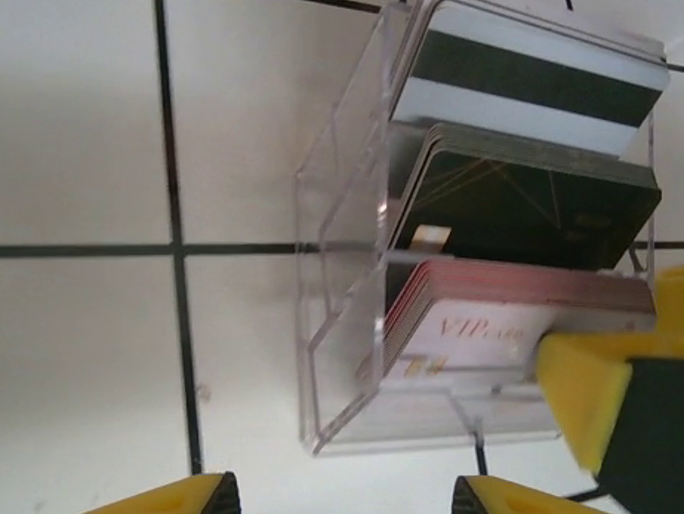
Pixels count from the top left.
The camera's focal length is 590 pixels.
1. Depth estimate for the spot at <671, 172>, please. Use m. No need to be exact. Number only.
0.30
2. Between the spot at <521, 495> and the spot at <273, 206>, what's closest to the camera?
spot at <521, 495>
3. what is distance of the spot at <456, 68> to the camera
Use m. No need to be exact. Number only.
0.16
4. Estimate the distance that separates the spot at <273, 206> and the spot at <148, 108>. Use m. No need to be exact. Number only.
0.05
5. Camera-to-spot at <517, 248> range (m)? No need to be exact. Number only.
0.18
